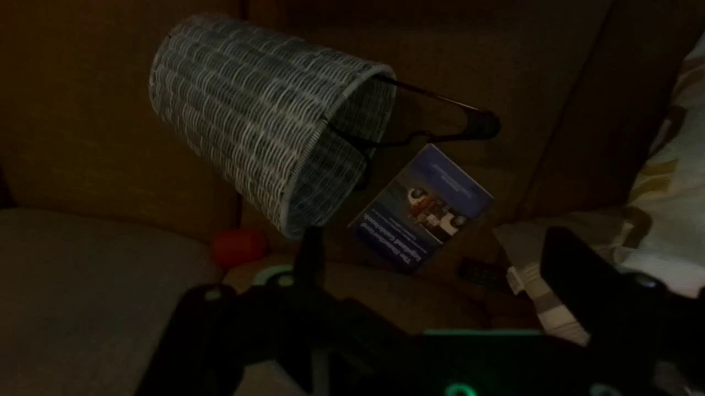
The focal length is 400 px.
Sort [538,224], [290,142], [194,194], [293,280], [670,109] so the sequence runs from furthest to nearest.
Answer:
1. [194,194]
2. [538,224]
3. [670,109]
4. [290,142]
5. [293,280]

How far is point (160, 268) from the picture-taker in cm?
80.0

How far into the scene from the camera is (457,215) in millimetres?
740

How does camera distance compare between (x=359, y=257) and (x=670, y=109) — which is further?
(x=359, y=257)

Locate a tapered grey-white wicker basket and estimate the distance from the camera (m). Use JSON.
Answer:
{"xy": [270, 118], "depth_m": 0.502}

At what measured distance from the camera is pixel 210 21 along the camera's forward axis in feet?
1.977

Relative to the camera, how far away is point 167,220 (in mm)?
852

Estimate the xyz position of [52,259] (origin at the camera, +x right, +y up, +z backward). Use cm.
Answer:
(-58.9, -11.6, -78.7)

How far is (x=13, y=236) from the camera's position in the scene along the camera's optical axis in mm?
821

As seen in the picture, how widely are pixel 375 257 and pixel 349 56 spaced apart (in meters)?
0.402

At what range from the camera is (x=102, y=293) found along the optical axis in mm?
747

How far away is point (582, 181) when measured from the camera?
67.9 centimetres

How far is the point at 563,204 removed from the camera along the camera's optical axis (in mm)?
698

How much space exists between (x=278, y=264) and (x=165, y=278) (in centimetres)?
21.8

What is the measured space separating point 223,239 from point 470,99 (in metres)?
0.543

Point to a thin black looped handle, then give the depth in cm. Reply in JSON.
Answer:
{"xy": [482, 125], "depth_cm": 60.7}

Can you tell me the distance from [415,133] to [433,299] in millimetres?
321

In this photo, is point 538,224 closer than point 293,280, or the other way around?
point 293,280

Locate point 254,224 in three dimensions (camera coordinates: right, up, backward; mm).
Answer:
(-204, -51, -824)
